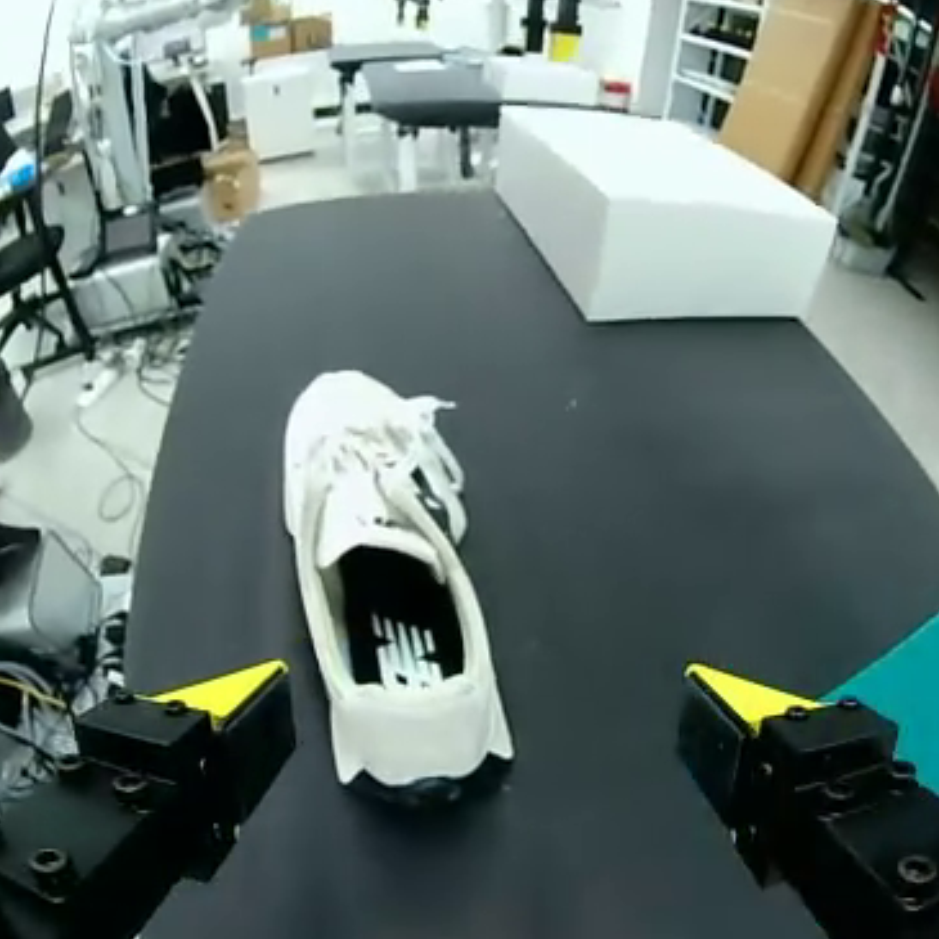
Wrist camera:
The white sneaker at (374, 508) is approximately 7 cm in width.
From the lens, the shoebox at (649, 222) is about 44 cm away.
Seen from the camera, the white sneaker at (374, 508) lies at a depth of 25 cm.
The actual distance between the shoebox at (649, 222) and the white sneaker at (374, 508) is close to 37 cm.
